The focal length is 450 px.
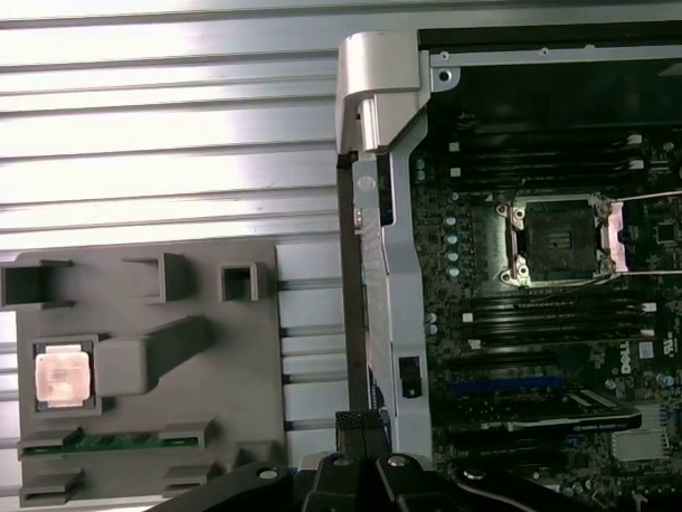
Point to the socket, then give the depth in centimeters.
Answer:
(556, 240), 36.6 centimeters

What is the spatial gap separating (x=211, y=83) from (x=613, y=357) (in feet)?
1.35

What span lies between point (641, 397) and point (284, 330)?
301mm

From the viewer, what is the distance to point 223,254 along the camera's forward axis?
0.37m

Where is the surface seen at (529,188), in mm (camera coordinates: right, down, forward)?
(155, -56, 367)

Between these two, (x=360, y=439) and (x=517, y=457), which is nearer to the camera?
(x=360, y=439)

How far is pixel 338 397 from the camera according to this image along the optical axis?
14.84 inches

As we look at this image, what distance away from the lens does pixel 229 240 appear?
37.9 centimetres

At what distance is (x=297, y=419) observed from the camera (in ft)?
1.23

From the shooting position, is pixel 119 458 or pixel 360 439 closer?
pixel 360 439

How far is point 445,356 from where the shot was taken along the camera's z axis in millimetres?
362

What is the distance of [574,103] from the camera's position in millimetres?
304

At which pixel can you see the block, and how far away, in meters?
[236,363], 0.370 meters

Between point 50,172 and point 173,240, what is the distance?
0.12 meters

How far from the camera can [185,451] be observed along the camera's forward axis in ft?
1.19

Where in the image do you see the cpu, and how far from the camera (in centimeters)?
(64, 377), 34.8 centimeters

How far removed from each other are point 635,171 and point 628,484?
25.7cm

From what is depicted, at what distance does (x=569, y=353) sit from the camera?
36.6 cm

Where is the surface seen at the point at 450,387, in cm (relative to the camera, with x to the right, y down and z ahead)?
(8.8, 10.6, 36.0)

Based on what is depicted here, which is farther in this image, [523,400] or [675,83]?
[523,400]
